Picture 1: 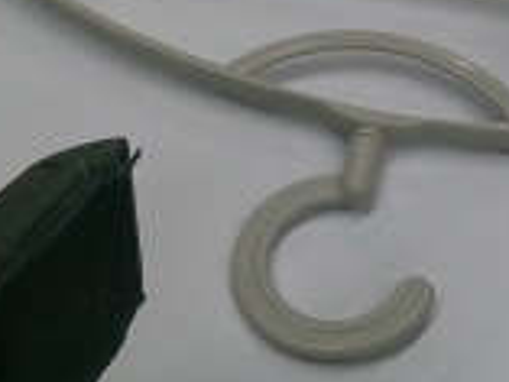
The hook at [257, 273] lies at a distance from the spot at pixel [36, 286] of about 15 cm.
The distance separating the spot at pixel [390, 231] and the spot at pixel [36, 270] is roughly 17 cm.
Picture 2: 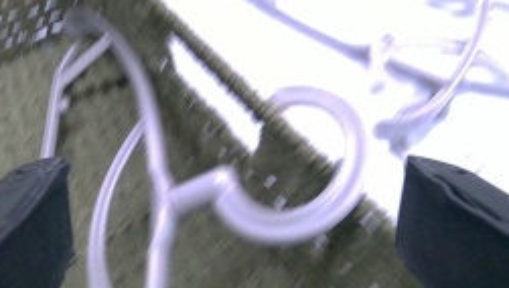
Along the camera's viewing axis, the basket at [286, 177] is 19 cm out.
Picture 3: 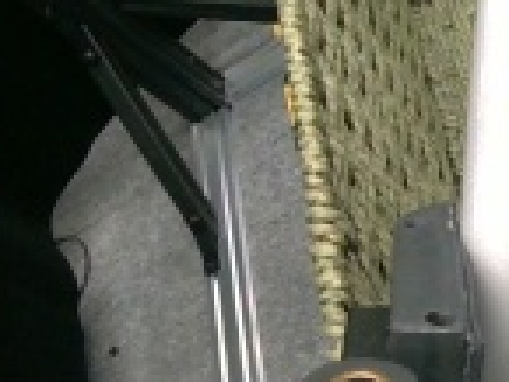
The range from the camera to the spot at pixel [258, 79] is 145 cm.
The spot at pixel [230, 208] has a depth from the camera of 135 cm.
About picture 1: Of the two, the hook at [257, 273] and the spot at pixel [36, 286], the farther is the hook at [257, 273].
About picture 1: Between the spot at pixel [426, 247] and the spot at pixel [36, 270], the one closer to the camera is the spot at pixel [36, 270].
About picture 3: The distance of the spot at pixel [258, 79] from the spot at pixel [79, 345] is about 56 cm.
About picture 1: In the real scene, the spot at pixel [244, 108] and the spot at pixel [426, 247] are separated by 9 cm, point to point.
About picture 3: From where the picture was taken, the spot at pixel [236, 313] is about 123 cm away.
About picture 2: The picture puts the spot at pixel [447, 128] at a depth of 34 cm.
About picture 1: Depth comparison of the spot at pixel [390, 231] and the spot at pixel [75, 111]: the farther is the spot at pixel [75, 111].
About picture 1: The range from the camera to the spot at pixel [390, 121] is 25 cm.
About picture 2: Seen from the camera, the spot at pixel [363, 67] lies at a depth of 36 cm.
